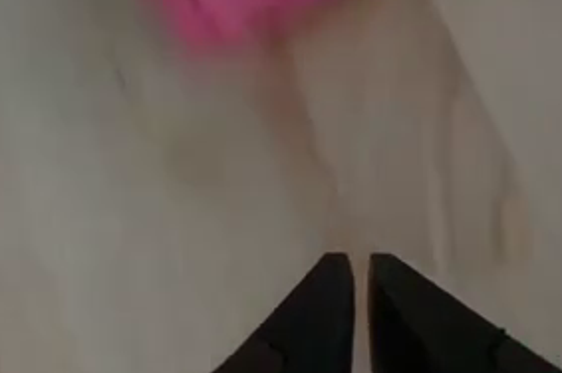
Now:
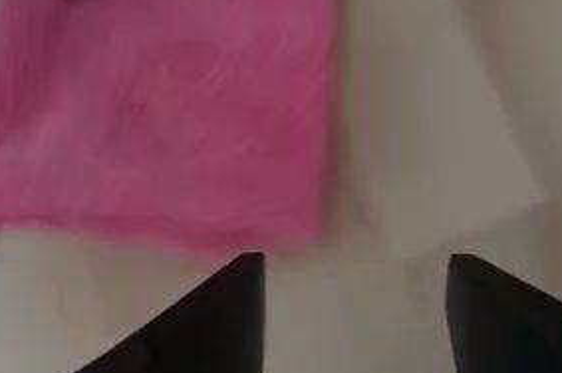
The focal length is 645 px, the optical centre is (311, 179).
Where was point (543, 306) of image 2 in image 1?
on the gripper
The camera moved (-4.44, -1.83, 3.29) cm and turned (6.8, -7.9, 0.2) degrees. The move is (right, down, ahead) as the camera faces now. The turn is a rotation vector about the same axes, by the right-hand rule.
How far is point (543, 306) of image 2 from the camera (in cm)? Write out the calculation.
Match in image 1: it moves with the camera, so can't triangulate
Estimated depth ≈ 8.3 cm
